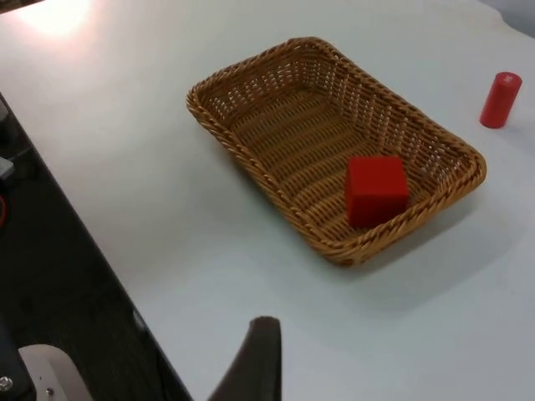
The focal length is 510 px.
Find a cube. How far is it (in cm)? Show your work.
Location: (376, 180)
Edges: (345, 192), (408, 192)
Size in the image = 408 - 345 = 63 px
Real size ≈ 5.6 cm
Distance = focal length · real size / size in the image = 510 · 5.6 / 63 = 45.3 cm
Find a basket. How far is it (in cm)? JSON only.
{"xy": [292, 110], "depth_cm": 61.5}
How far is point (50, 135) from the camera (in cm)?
61.2
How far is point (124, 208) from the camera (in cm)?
53.0
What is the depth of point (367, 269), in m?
0.474
